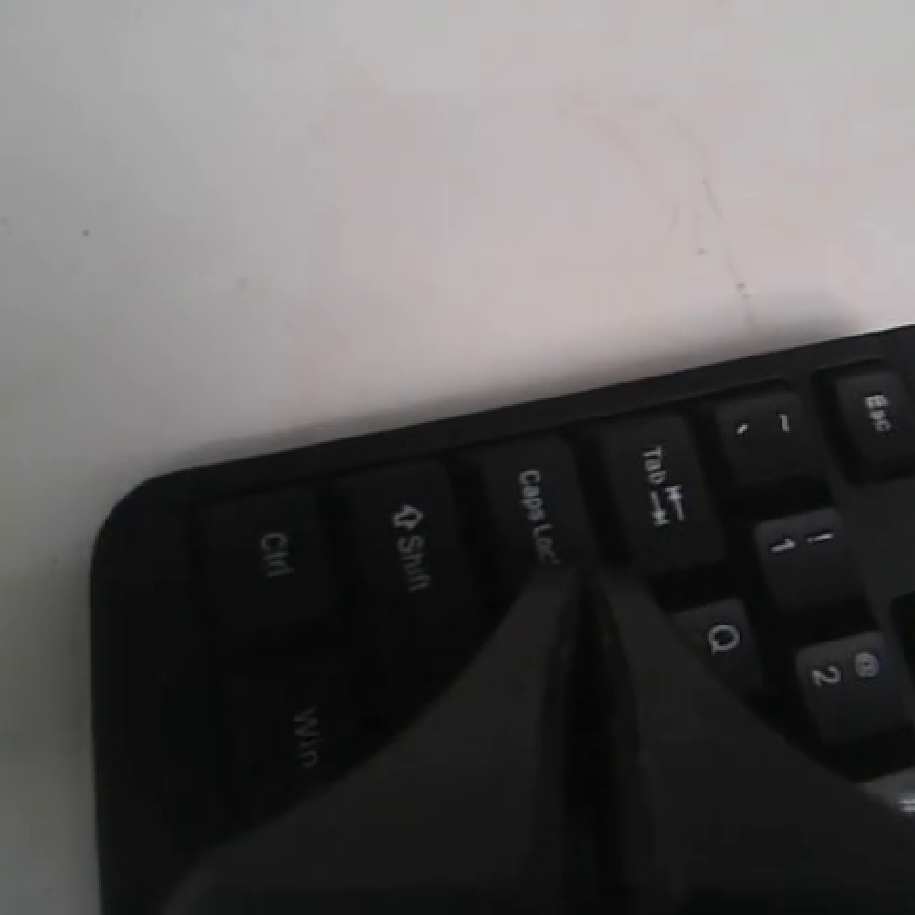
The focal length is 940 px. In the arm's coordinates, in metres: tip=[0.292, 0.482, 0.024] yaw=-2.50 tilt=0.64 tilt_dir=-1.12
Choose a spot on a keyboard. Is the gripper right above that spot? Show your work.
Keyboard: pixel (809, 504)
Where the gripper would land: (547, 681)
Gap right in the picture ~ 0.037 m
Gap up in the picture ~ 0.026 m
Picture right, in the arm's axes = (cos(yaw), sin(yaw)) = (cos(-2.50), sin(-2.50)) = (-0.801, -0.598)
Picture up, in the arm's axes = (-sin(yaw), cos(yaw)) = (0.598, -0.801)
Move = gap right * picture right + gap up * picture up = 0.037 * (-0.801, -0.598) + 0.026 * (0.598, -0.801) = (-0.014, -0.043) m
Target = tip + move = (0.292, 0.482) + (-0.014, -0.043) = (0.278, 0.439) m
Length of the move = sqrt((-0.014)**2 + (-0.043)**2) = 0.045 m
Lined up (within 0.02 m)? 0.045 >= 0.02, so no
